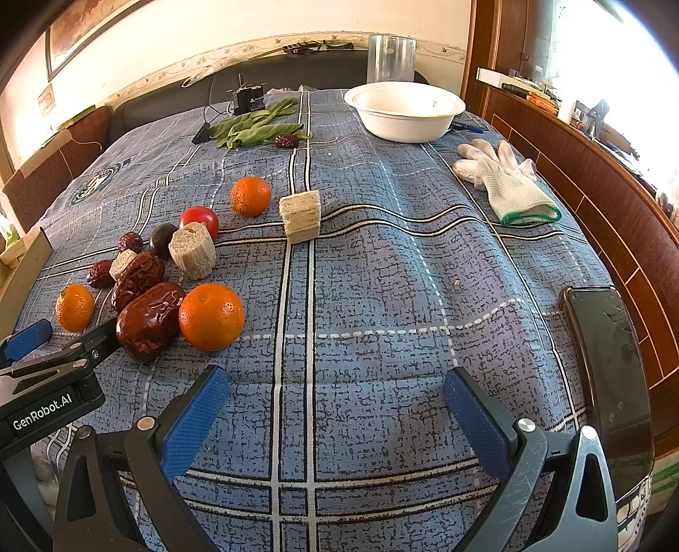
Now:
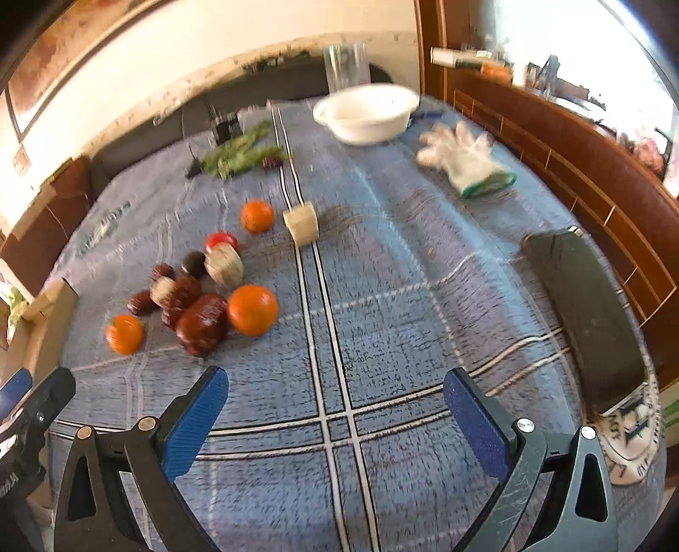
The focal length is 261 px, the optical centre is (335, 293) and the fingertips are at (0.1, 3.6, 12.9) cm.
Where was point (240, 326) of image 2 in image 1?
[189, 336]
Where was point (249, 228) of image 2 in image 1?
[238, 208]
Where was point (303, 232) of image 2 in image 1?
[300, 226]
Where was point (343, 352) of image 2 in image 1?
[318, 402]
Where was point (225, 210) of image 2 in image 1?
[218, 183]
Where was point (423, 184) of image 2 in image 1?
[458, 199]
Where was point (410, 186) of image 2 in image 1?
[442, 197]
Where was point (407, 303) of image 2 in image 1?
[417, 350]
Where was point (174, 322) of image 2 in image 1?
[120, 308]
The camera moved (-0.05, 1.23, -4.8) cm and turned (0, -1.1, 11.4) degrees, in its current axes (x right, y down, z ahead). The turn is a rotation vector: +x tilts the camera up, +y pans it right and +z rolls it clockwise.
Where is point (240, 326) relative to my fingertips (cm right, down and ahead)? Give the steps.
Same point in image 1: (189, 336)
Lens distortion: too large to triangulate
Estimated depth ≈ 15.6 cm
Right of the camera ≈ -5.9 cm
Down from the camera ≈ 2.1 cm
Offset = (right, down, depth) − fingertips = (-5.9, 2.1, 15.6) − (0.1, 3.6, 12.9) = (-6.0, -1.5, 2.7) cm
Would the fingertips close on that exact spot? no
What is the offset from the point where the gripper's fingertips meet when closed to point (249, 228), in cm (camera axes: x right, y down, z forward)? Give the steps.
Same point in image 1: (238, 208)
Lens distortion: too large to triangulate
Estimated depth ≈ 22.1 cm
Right of the camera ≈ -7.7 cm
Down from the camera ≈ -5.8 cm
Offset = (right, down, depth) − fingertips = (-7.7, -5.8, 22.1) − (0.1, 3.6, 12.9) = (-7.8, -9.4, 9.2) cm
Would the fingertips close on that exact spot? no
